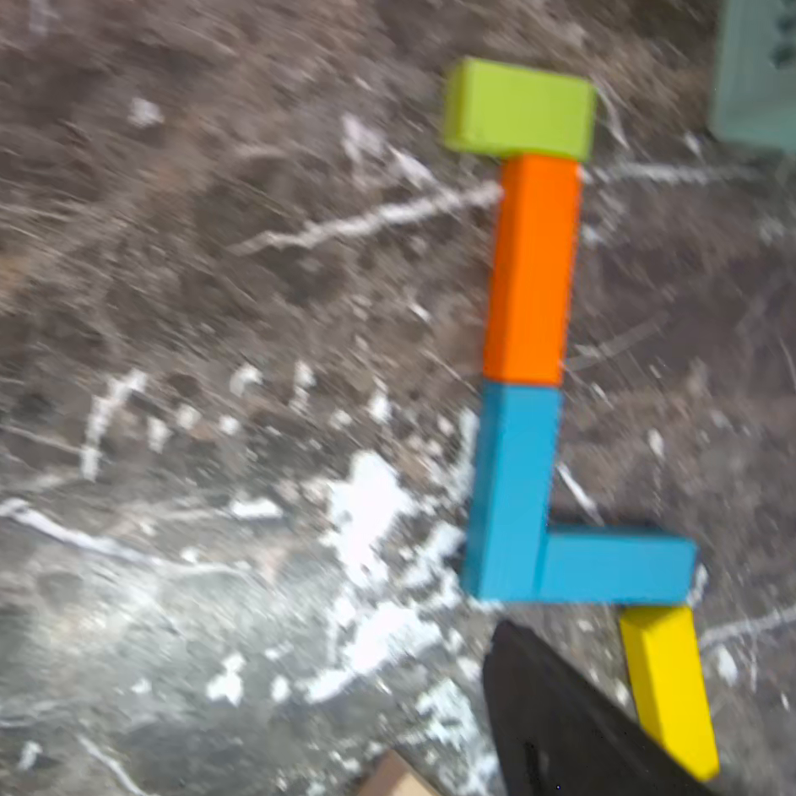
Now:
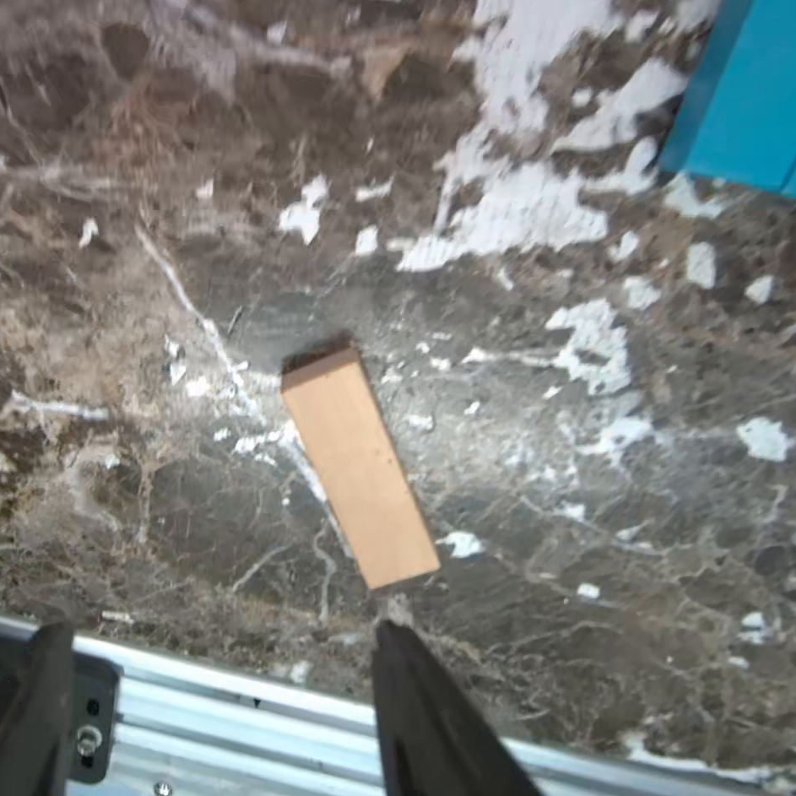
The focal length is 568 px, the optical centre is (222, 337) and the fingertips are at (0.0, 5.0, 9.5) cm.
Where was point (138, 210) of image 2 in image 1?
[79, 720]
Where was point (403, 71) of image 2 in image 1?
[287, 561]
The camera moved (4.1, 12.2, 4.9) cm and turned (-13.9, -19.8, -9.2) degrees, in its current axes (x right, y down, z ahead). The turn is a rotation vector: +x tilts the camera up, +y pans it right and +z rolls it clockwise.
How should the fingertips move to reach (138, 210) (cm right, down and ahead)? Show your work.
In image 1: (79, 720)
Lens distortion: small, but non-square pixels can throw off triangulation
Depth by eye ≈ 20.9 cm
Right of the camera ≈ -3.1 cm
Down from the camera ≈ -4.4 cm
Offset = (right, down, depth) - fingertips = (-3.1, -4.4, 20.9) - (0.0, 5.0, 9.5) = (-3.1, -9.4, 11.4) cm
Is that point where the fingertips would close? no
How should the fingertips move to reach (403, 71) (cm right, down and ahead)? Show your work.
In image 1: (287, 561)
Lens distortion: small, but non-square pixels can throw off triangulation
Depth by eye ≈ 18.5 cm
Right of the camera ≈ 5.9 cm
Down from the camera ≈ -8.1 cm
Offset = (right, down, depth) - fingertips = (5.9, -8.1, 18.5) - (0.0, 5.0, 9.5) = (5.9, -13.1, 9.0) cm
Is that point where the fingertips would close? no
